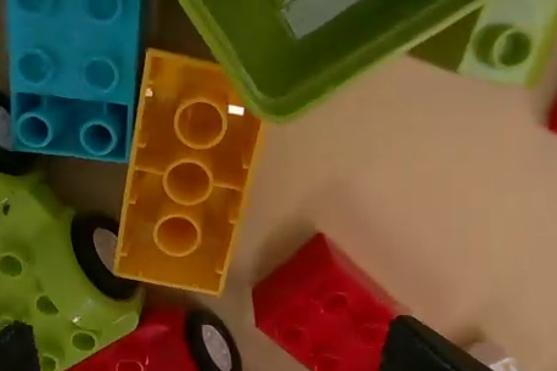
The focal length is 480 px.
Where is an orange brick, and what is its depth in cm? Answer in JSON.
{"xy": [187, 173], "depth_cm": 13.3}
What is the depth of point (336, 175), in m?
0.152
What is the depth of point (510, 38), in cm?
10.6
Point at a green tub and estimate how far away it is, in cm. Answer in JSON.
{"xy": [283, 84], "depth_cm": 10.0}
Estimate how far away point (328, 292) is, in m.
0.144
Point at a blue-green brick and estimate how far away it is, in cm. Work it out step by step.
Position in the image: (73, 23)
Endpoints: (7, 22), (142, 19)
Span in pixels = sqrt((142 - 7)**2 + (22 - 19)**2) = 135 px
Real span ~ 3.3 cm
Distance = focal length * real span / span in pixels = 480 * 3.3 / 135 = 11.7 cm
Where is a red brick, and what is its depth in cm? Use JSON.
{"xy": [327, 325], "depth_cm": 15.0}
